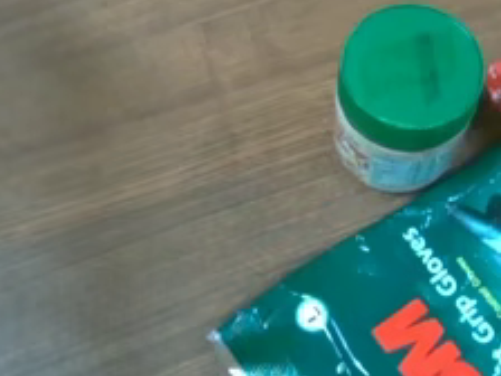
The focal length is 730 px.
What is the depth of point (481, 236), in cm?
36.3
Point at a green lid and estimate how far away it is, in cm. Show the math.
Location: (408, 79)
Opposite edges: (410, 5), (410, 151)
Apparent size = 151 − 5 = 146 px
Physical size ≈ 6.8 cm
Depth = focal length × physical size ÷ apparent size = 730 × 6.8 ÷ 146 = 34.0 cm
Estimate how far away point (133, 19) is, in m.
0.438
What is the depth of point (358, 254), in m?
0.360
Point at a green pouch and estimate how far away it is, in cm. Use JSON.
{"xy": [435, 356], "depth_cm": 33.4}
